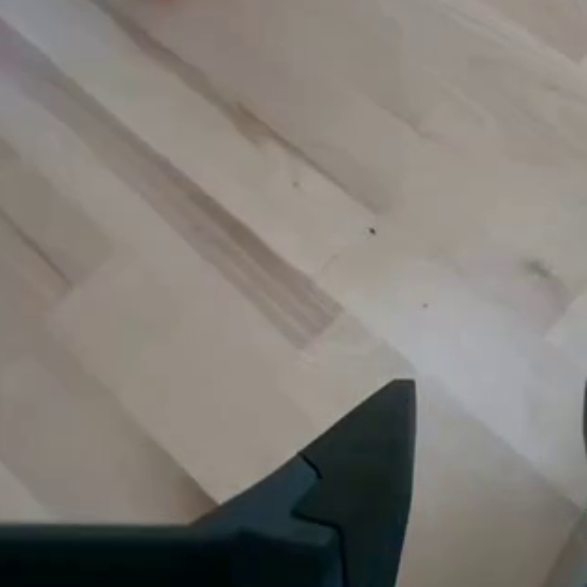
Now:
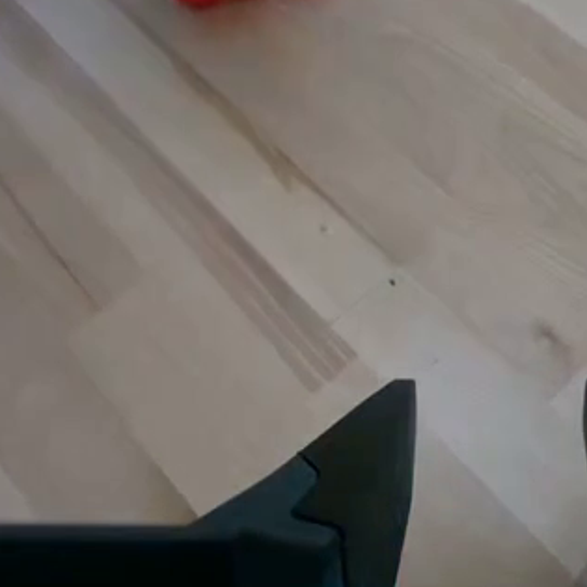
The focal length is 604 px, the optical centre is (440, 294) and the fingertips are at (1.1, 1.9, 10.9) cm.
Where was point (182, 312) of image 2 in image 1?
[160, 282]
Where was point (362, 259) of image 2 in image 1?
[339, 211]
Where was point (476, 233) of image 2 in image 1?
[454, 174]
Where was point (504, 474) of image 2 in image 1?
[501, 411]
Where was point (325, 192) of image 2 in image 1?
[295, 146]
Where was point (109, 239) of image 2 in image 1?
[76, 215]
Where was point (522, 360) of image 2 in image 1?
[512, 297]
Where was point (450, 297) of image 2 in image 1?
[433, 240]
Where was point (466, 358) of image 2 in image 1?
[455, 301]
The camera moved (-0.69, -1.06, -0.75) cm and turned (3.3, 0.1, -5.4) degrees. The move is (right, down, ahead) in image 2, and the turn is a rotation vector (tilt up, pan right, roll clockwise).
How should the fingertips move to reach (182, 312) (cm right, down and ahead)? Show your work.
Same point in image 1: (160, 282)
Lens distortion: small
With the camera's turn undone = (160, 282) rotated by (-3.3, -0.1, 5.4) degrees = (160, 290)
Parallax in x = 160 − 182 = -22 px
Pixels from centre = 160 − 440 = -280 px
Depth = (focal length × move right − pixels from centre × move ahead) ÷ parallax = (604 × (-0.69) − (-280) × (-0.75)) ÷ (-22) = (-416.76 − 210) ÷ (-22) = -626.76 ÷ (-22) = 28.5 cm
Right of the camera = (x − centre x) × depth ÷ focal length = (182 − 440) × 28.5 ÷ 604 = -12.2 cm
Down from the camera = (y − centre y) × depth ÷ focal length = (312 − 294) × 28.5 ÷ 604 = 0.8 cm
From the fingertips = (right, down, depth) − fingertips = (-12.2, 0.8, 28.5) − (1.1, 1.9, 10.9) = (-13.3, -1.1, 17.6) cm
Between the fingers? no
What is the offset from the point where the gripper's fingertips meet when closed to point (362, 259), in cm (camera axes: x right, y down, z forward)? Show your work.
Same point in image 1: (339, 211)
Lens distortion: small
With the camera's turn undone = (339, 211) rotated by (-3.3, -0.1, 5.4) degrees = (345, 237)
Parallax in y = 237 − 259 = -22 px
Pixels from centre = 237 − 294 = -57 px
Depth = (focal length × move down − pixels from centre × move ahead) ÷ parallax = (604 × (-1.06) − (-57) × (-0.75)) ÷ (-22) = (-640.24 − 42.75) ÷ (-22) = -682.99 ÷ (-22) = 31.0 cm
Right of the camera = (x − centre x) × depth ÷ focal length = (362 − 440) × 31.0 ÷ 604 = -4.0 cm
Down from the camera = (y − centre y) × depth ÷ focal length = (259 − 294) × 31.0 ÷ 604 = -1.8 cm
From the fingertips = (right, down, depth) − fingertips = (-4.0, -1.8, 31.0) − (1.1, 1.9, 10.9) = (-5.1, -3.7, 20.1) cm
Between the fingers? no
